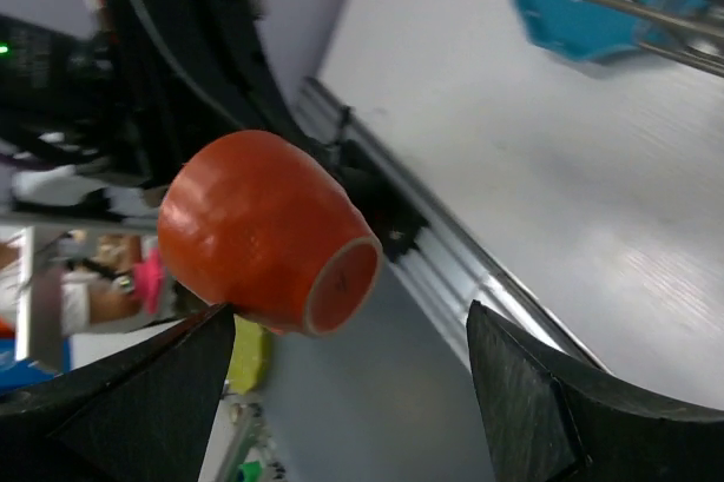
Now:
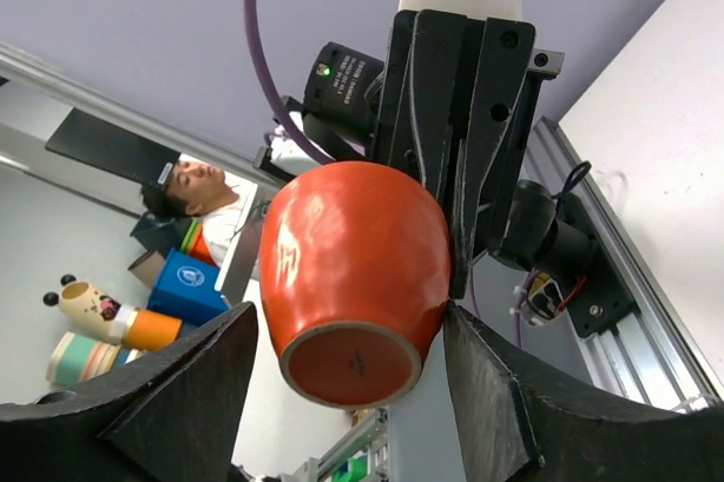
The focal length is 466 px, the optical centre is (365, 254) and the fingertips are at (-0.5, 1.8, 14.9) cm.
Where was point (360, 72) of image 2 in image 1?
[48, 48]
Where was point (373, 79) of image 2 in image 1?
[68, 55]
